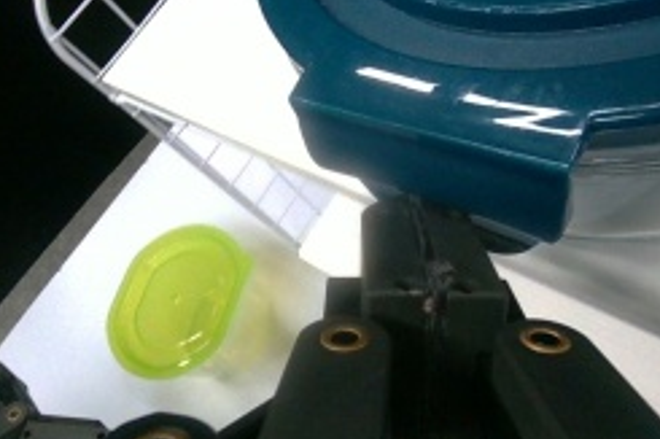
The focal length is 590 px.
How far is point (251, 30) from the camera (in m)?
0.236
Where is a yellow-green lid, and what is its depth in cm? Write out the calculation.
Pixel: (179, 300)
Opposite edges: (145, 376), (209, 225)
Apparent size = sqrt((209 - 145)^2 + (376 - 225)^2) = 164 px
Physical size ≈ 10.3 cm
Distance from the camera = focal length * physical size / apparent size = 590 * 10.3 / 164 = 37.1 cm
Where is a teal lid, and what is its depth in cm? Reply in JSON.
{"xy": [591, 20], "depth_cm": 8.3}
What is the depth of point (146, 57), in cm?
26.0
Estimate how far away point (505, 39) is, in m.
0.090
